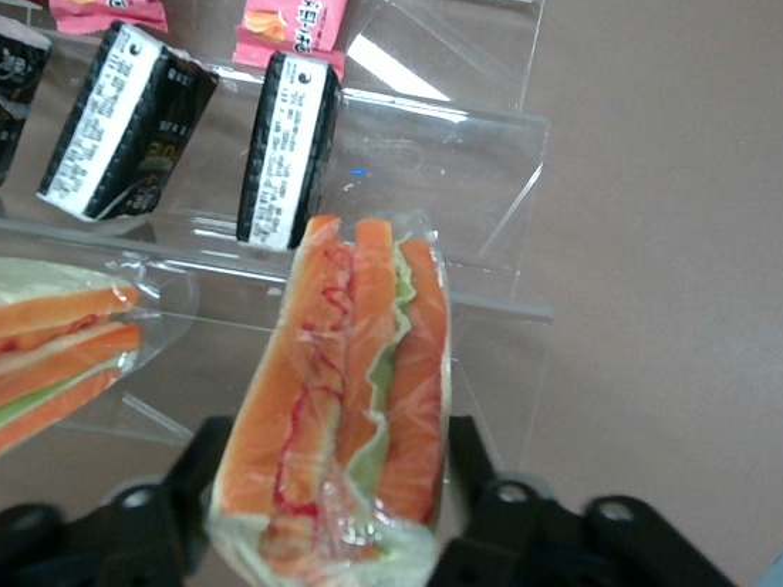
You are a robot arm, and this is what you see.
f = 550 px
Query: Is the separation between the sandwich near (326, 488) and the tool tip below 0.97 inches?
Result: Nope.
